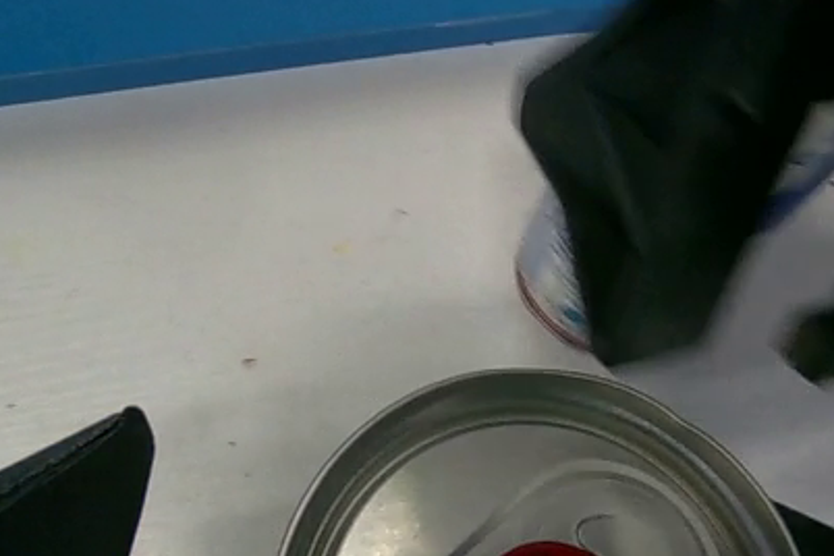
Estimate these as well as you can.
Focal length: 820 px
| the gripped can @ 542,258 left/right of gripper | right |
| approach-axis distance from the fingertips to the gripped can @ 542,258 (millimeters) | 89 |
